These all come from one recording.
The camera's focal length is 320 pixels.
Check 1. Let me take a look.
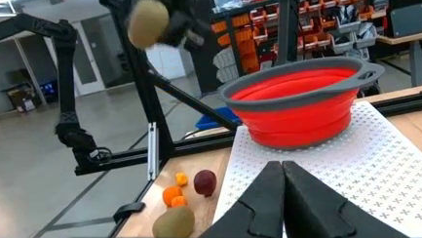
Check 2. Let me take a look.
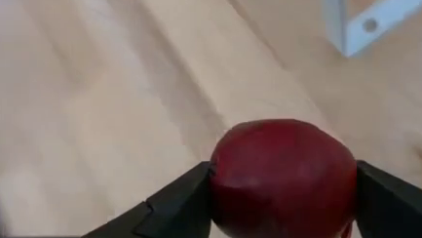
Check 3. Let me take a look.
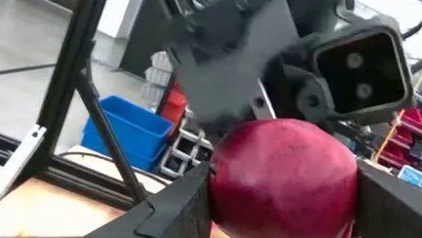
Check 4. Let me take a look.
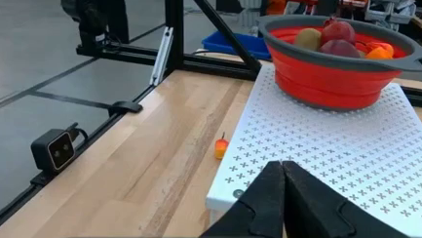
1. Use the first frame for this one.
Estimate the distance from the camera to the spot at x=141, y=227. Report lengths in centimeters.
59.0 centimeters
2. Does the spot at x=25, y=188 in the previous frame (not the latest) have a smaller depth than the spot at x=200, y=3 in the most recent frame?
Yes
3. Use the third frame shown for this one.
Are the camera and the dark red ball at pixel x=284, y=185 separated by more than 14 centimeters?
No
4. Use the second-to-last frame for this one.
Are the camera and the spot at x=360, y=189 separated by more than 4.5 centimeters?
Yes
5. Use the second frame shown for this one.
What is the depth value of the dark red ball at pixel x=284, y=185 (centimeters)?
8.6 centimeters
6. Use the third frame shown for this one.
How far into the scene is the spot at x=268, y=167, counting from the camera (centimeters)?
8.9 centimeters
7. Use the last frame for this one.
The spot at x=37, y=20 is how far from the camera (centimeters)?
446.0 centimeters
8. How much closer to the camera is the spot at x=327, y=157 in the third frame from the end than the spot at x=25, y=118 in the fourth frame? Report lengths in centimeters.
224.6 centimeters
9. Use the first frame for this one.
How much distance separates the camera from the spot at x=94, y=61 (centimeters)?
623.7 centimeters
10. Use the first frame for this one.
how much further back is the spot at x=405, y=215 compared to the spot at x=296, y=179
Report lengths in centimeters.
14.6 centimeters
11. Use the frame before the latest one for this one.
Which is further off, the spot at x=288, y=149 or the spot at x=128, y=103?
The spot at x=128, y=103
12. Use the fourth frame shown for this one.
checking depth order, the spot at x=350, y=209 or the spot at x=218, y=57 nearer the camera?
The spot at x=350, y=209
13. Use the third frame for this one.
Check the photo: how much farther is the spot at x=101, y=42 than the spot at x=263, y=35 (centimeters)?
556.9 centimeters
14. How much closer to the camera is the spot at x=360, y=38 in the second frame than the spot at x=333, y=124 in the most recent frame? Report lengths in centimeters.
19.0 centimeters
